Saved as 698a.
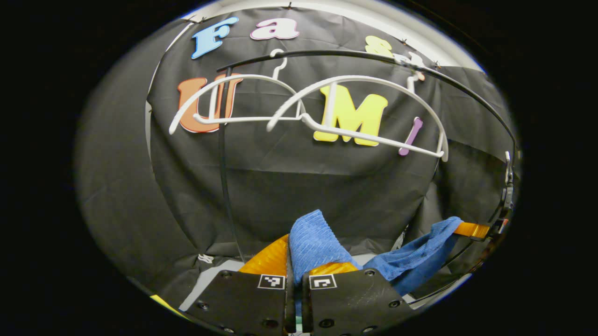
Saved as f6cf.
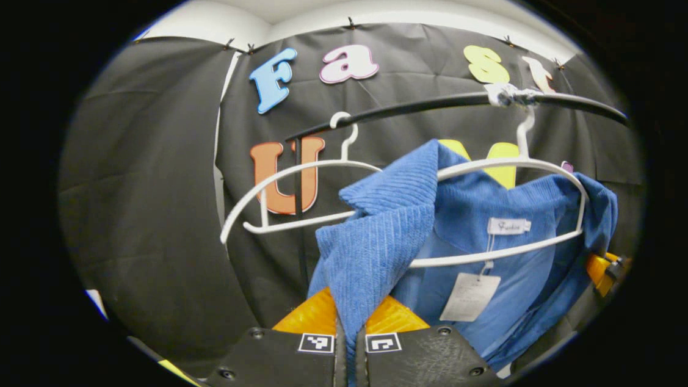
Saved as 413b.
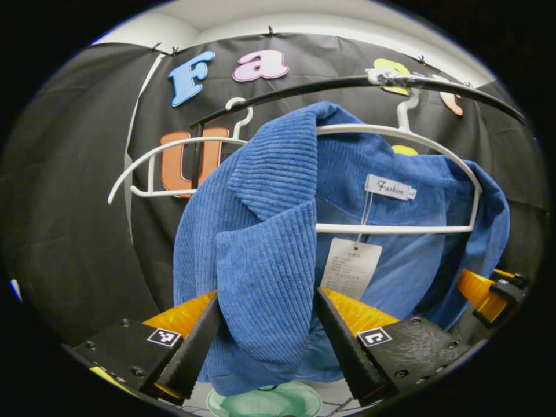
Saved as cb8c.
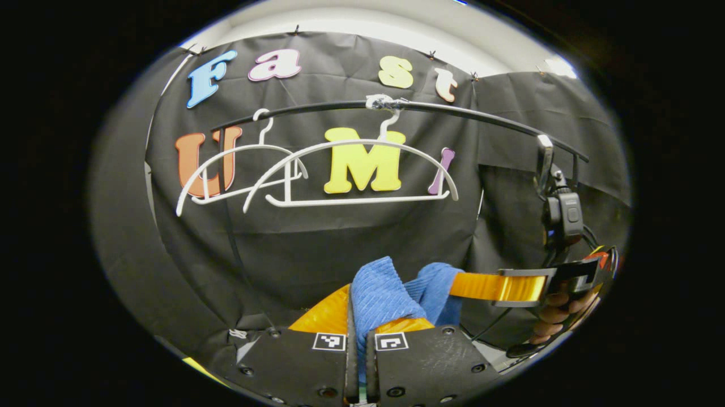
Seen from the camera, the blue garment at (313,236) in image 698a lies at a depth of 10.8cm.
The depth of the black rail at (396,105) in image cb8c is 22.0cm.
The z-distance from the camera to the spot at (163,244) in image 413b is 65.8cm.
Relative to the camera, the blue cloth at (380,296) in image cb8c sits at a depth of 10.1cm.
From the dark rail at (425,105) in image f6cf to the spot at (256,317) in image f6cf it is 124.5cm.
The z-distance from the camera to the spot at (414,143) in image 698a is 64.1cm.
